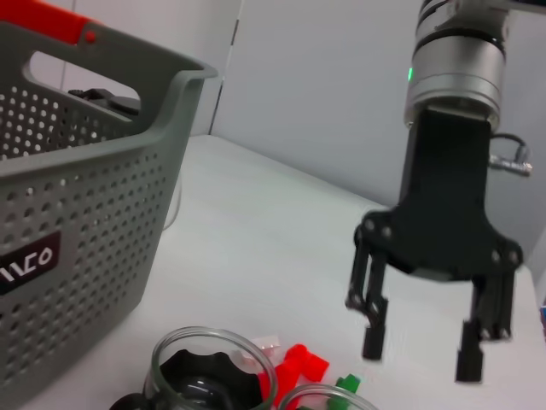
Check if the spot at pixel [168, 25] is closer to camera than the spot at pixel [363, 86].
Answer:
yes
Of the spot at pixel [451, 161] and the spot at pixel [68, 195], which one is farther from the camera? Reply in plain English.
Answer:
Of the two, the spot at pixel [68, 195] and the spot at pixel [451, 161], the farther is the spot at pixel [451, 161].
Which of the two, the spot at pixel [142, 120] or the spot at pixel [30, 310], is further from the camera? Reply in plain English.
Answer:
Of the spot at pixel [142, 120] and the spot at pixel [30, 310], the one with the larger depth is the spot at pixel [142, 120].
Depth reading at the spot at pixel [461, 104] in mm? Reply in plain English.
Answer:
Relative to the camera, the spot at pixel [461, 104] sits at a depth of 302 millimetres.
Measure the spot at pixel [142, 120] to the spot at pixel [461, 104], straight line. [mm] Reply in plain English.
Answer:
Measured point to point, the spot at pixel [142, 120] and the spot at pixel [461, 104] are 234 millimetres apart.
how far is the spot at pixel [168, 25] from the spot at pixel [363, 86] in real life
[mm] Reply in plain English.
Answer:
The direct distance between the spot at pixel [363, 86] and the spot at pixel [168, 25] works out to 333 millimetres.
